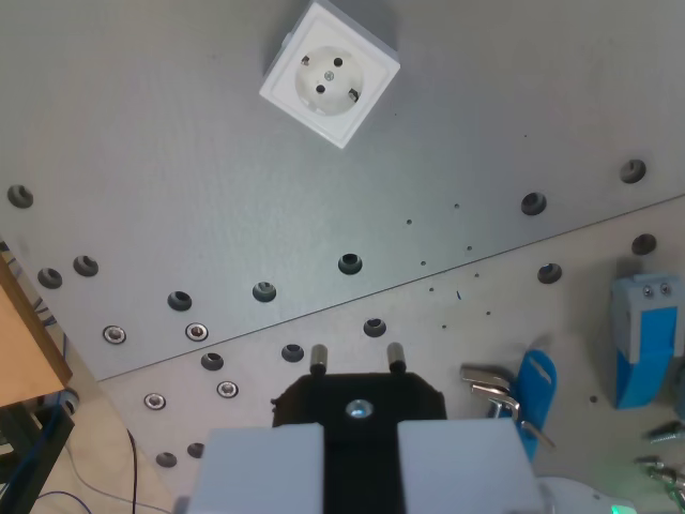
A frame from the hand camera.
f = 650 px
pixel (562,187)/the white socket farther from lens: Pixel (562,187)
distance camera to the grey metal plate @ (193,161): 461 millimetres
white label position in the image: Not in the image
blue-and-grey block position in the image: (647,337)
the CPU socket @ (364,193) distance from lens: No CPU socket in this image
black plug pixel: Black plug not found
